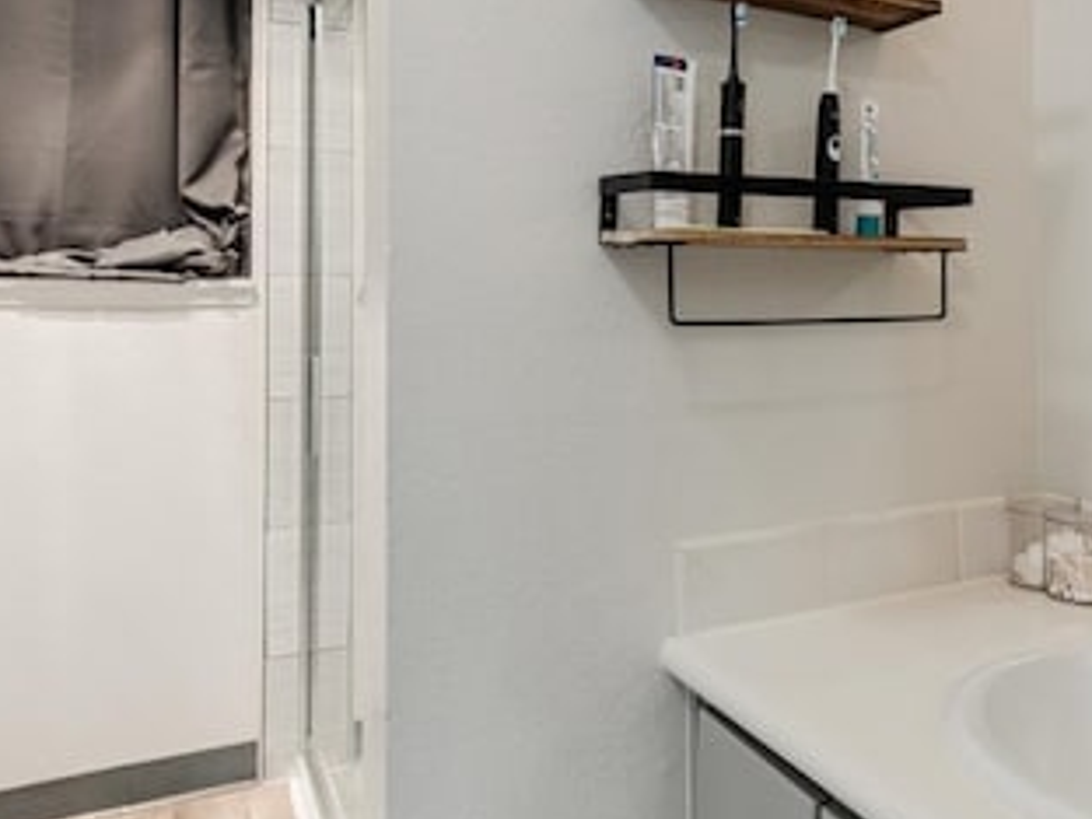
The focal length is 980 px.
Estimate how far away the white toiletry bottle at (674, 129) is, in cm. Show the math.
Opposite edges: (672, 54), (671, 229)
Physical span ≈ 18.7 cm
Apparent span = √((672 - 671)² + (229 - 54)²) = 175 px
Depth = focal length · physical span / apparent span = 980 · 18.7 / 175 = 104.7 cm
